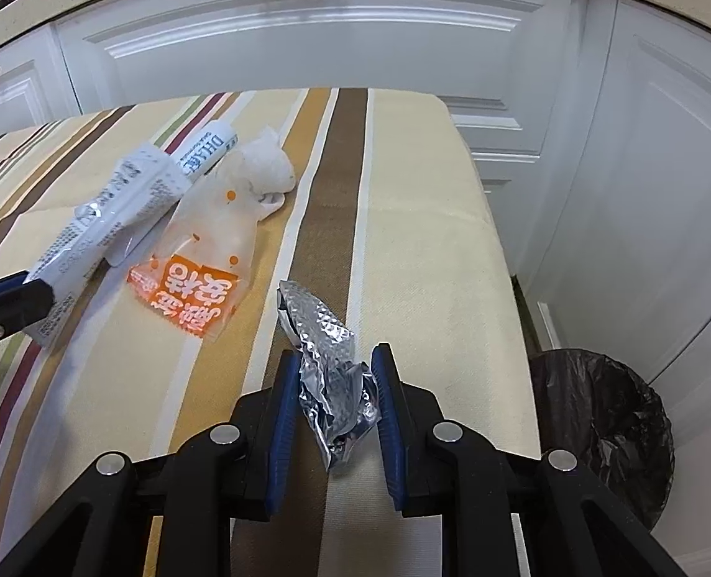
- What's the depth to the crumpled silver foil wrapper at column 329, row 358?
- 12.6 cm.
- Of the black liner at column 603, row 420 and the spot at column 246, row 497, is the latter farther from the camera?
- No.
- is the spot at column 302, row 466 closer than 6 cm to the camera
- No.
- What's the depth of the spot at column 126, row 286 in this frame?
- 17.8 cm.
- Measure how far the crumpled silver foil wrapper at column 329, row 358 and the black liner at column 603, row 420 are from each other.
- 45.7 cm.
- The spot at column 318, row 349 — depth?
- 12.8 cm.
